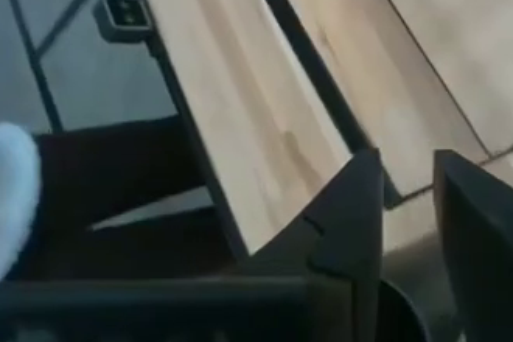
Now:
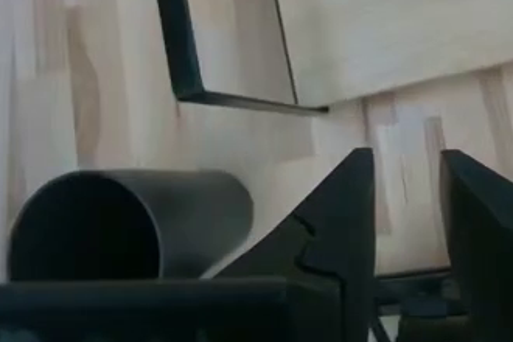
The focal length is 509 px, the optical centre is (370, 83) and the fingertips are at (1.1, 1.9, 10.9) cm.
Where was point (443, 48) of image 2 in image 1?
out of view
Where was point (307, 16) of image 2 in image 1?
[466, 72]
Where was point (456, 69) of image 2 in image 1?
out of view
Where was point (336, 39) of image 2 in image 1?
[501, 83]
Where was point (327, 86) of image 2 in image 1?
[509, 128]
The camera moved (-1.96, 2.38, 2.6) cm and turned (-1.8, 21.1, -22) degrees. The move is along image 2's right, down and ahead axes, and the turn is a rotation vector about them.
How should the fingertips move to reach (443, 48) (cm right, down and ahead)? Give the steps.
In image 1: out of view, so can't triangulate
Estimated depth ≈ 29.5 cm
Right of the camera = (x - centre x) * depth / focal length = (443 - 370) * 29.5 / 509 = 4.2 cm
Down from the camera = (y - centre y) * depth / focal length = (48 - 83) * 29.5 / 509 = -2.0 cm
Offset = (right, down, depth) - fingertips = (4.2, -2.0, 29.5) - (1.1, 1.9, 10.9) = (3.1, -3.9, 18.6) cm
Would the fingertips close on that exact spot? no
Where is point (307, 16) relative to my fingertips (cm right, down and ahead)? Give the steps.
In image 1: (466, 72)
Lens distortion: small
Corrected for the turn = (466, 72) rotated by (1.8, -21.1, 22) degrees = (281, 57)
Shift in y = 57 - 16 = 41 px
Pixels from centre = 57 - 83 = -26 px
Depth = (focal length * move down - pixels from centre * move ahead) / shift = (509 * 2.38 - (-26) * 2.6) / 41 = (1211.42 - (-67.6)) / 41 = 1279.02 / 41 = 31.2 cm
Right of the camera = (x - centre x) * depth / focal length = (307 - 370) * 31.2 / 509 = -3.9 cm
Down from the camera = (y - centre y) * depth / focal length = (16 - 83) * 31.2 / 509 = -4.1 cm
Offset = (right, down, depth) - fingertips = (-3.9, -4.1, 31.2) - (1.1, 1.9, 10.9) = (-5.0, -6.0, 20.3) cm
Would the fingertips close on that exact spot? no
